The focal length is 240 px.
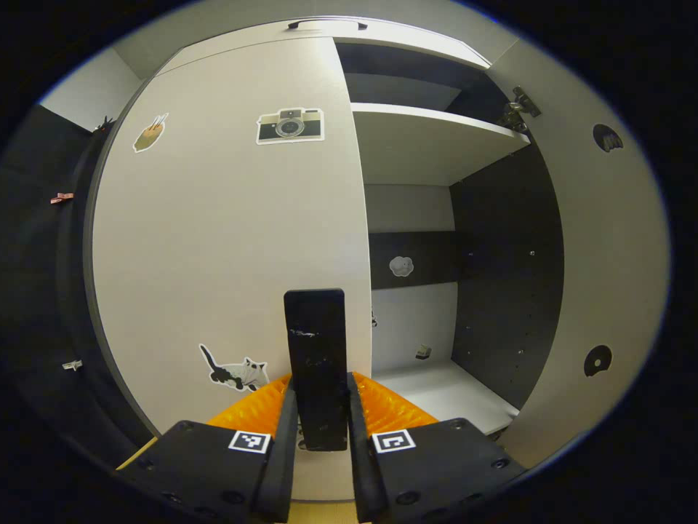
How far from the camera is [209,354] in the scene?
142 millimetres

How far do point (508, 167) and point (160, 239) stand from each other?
1.387 ft

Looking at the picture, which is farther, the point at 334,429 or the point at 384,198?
the point at 384,198

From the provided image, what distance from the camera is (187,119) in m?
0.133

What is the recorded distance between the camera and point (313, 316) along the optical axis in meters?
0.116

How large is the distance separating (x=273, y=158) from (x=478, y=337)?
1.540 ft

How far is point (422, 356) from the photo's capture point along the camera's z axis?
0.505m

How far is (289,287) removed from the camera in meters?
0.148

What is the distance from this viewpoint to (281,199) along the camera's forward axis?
14.6 centimetres

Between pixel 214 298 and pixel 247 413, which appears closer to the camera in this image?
pixel 247 413

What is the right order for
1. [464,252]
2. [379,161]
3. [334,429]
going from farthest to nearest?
[464,252] > [379,161] > [334,429]

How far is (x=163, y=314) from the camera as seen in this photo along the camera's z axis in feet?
0.450

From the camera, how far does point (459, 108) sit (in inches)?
11.97

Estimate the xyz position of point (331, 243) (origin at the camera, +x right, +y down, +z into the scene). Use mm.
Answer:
(-11, -13, 150)

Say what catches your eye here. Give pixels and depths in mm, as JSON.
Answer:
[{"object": "dark handle", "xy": [315, 364], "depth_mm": 114}]

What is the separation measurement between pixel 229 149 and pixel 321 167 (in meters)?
0.073

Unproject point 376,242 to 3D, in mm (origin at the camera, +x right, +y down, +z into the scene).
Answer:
(58, -45, 485)

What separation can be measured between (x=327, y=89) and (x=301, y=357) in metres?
0.226
